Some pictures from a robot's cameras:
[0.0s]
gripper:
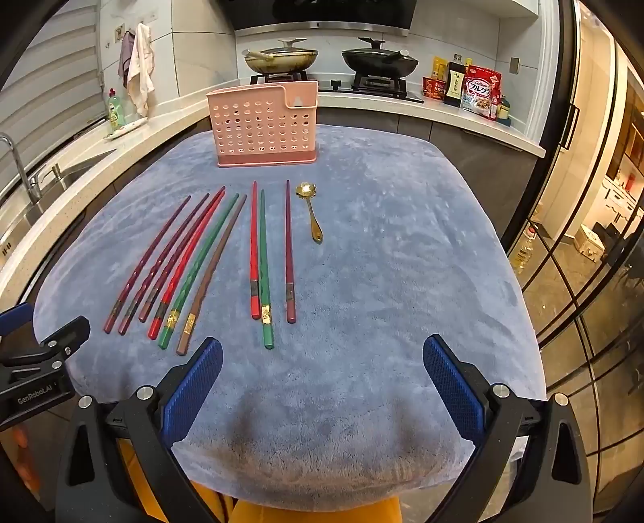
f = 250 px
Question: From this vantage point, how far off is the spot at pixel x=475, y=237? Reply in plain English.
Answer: In this image, the depth of the spot at pixel x=475, y=237 is roughly 289 millimetres.

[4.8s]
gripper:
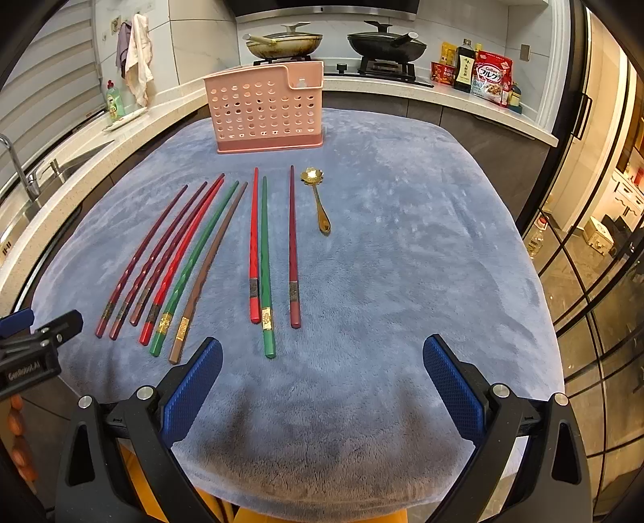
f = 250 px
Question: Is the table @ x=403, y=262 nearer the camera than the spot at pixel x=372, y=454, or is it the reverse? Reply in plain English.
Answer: Between the table @ x=403, y=262 and the spot at pixel x=372, y=454, the lens is nearest to the spot at pixel x=372, y=454.

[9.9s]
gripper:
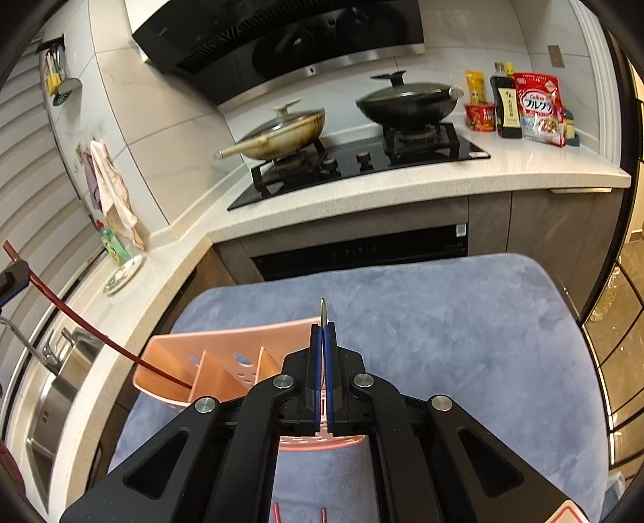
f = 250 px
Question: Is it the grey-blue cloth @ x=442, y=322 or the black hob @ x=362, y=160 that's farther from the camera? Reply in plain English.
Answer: Comparing the black hob @ x=362, y=160 and the grey-blue cloth @ x=442, y=322, the more distant object is the black hob.

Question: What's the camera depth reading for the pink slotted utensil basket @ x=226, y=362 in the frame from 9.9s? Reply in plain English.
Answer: The camera is separated from the pink slotted utensil basket @ x=226, y=362 in the frame from 9.9s by 207 millimetres.

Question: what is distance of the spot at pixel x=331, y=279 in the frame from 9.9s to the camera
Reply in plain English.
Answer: The spot at pixel x=331, y=279 in the frame from 9.9s sits 413 millimetres from the camera.

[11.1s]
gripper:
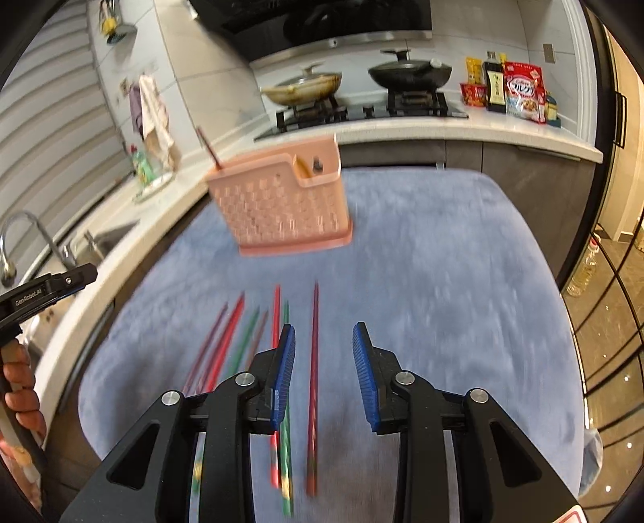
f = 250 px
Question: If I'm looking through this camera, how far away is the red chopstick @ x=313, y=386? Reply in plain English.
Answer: Along the camera's viewing axis, the red chopstick @ x=313, y=386 is 218 millimetres out.

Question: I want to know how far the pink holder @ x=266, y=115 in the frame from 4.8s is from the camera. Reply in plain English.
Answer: The pink holder @ x=266, y=115 in the frame from 4.8s has a depth from the camera of 320 millimetres.

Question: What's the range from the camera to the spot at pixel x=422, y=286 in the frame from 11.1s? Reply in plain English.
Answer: The spot at pixel x=422, y=286 in the frame from 11.1s sits 272 millimetres from the camera.

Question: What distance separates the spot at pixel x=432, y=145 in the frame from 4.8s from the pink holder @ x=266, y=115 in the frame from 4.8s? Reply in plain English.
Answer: Straight-line distance, the spot at pixel x=432, y=145 in the frame from 4.8s to the pink holder @ x=266, y=115 in the frame from 4.8s: 303 millimetres.

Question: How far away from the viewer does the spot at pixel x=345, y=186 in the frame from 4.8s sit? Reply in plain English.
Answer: The spot at pixel x=345, y=186 in the frame from 4.8s has a depth from the camera of 296 millimetres.

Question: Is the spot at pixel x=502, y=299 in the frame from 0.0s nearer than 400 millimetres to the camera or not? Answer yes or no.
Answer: yes

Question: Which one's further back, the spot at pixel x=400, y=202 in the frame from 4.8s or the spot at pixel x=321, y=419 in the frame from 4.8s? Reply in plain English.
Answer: Seen from the camera, of the spot at pixel x=400, y=202 in the frame from 4.8s and the spot at pixel x=321, y=419 in the frame from 4.8s the further one is the spot at pixel x=400, y=202 in the frame from 4.8s.

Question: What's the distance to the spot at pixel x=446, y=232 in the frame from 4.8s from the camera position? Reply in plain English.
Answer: The spot at pixel x=446, y=232 in the frame from 4.8s has a depth from the camera of 247 millimetres.

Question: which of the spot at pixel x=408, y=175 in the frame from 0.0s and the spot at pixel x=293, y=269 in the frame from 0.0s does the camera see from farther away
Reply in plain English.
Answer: Of the spot at pixel x=408, y=175 in the frame from 0.0s and the spot at pixel x=293, y=269 in the frame from 0.0s, the one sitting further away is the spot at pixel x=408, y=175 in the frame from 0.0s.

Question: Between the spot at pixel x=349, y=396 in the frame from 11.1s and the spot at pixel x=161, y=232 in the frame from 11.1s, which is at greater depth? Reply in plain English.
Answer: Between the spot at pixel x=161, y=232 in the frame from 11.1s and the spot at pixel x=349, y=396 in the frame from 11.1s, the one that lies farther from the camera is the spot at pixel x=161, y=232 in the frame from 11.1s.

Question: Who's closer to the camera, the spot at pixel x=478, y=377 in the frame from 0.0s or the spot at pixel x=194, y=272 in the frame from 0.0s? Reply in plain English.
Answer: Between the spot at pixel x=478, y=377 in the frame from 0.0s and the spot at pixel x=194, y=272 in the frame from 0.0s, the one that comes first in depth is the spot at pixel x=478, y=377 in the frame from 0.0s.

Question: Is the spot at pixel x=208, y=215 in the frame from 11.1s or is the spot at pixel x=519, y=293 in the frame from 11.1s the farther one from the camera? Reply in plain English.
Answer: Of the pair the spot at pixel x=208, y=215 in the frame from 11.1s and the spot at pixel x=519, y=293 in the frame from 11.1s, the one farther out is the spot at pixel x=208, y=215 in the frame from 11.1s.

